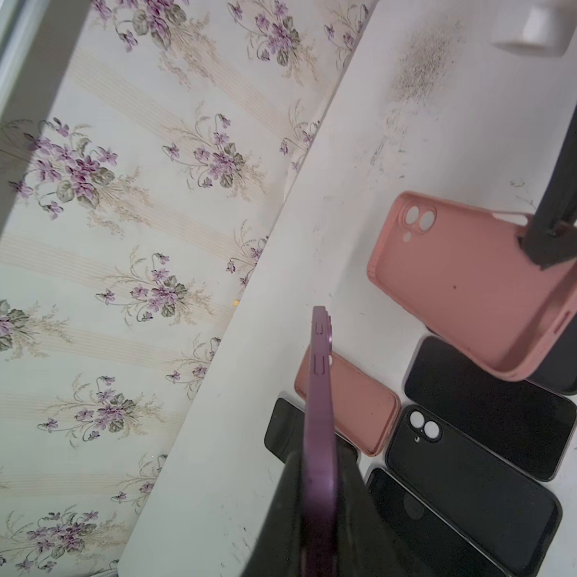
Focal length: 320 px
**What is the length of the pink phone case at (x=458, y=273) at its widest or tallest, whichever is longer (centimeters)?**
14.1 cm

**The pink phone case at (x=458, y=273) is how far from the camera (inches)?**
8.0 in

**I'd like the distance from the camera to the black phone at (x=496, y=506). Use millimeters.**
293 mm

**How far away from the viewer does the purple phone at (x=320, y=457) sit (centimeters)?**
8.1 cm

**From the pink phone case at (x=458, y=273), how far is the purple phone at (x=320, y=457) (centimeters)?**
15.7 cm

